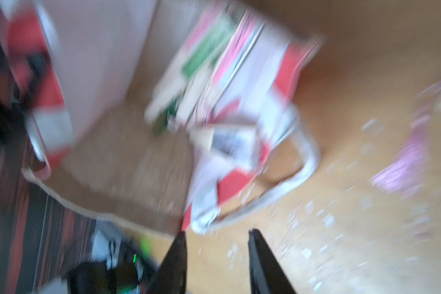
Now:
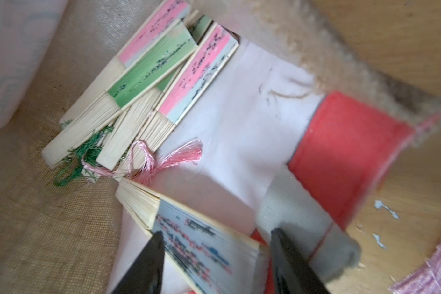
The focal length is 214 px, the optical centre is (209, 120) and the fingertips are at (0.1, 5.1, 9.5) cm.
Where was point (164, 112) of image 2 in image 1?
[216, 80]
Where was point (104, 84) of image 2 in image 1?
[175, 67]
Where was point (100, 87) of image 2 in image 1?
[173, 69]
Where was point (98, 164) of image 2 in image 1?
[176, 121]
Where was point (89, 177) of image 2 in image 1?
[172, 130]
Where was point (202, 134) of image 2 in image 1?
[241, 91]
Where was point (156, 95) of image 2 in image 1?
[209, 69]
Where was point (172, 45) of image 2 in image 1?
[218, 33]
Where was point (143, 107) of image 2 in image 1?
[201, 79]
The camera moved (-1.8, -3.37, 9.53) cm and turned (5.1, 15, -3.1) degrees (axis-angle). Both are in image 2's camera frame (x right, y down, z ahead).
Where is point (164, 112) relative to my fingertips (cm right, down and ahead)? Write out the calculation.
Same point in image 1: (216, 80)
Lens distortion: small, but non-square pixels can throw off triangulation
Depth by eye ≈ 22.2 cm
Right of the camera = (x - centre x) × depth / focal length = (164 - 209) × 22.2 / 214 = -4.7 cm
Down from the camera = (y - centre y) × depth / focal length = (112 - 120) × 22.2 / 214 = -0.8 cm
Offset = (right, down, depth) - fingertips = (-4.7, -0.8, 22.2) - (0.1, 5.1, 9.5) = (-4.8, -5.9, 12.7) cm
Between the fingers? no
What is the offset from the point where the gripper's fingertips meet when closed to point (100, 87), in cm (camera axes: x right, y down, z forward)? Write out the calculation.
Same point in image 1: (173, 69)
Lens distortion: small, but non-square pixels can throw off triangulation
Depth by eye ≈ 23.8 cm
Right of the camera ≈ -12.2 cm
Down from the camera ≈ -3.4 cm
Offset = (right, down, depth) - fingertips = (-12.2, -3.4, 23.8) - (0.1, 5.1, 9.5) = (-12.3, -8.5, 14.3) cm
Between the fingers? no
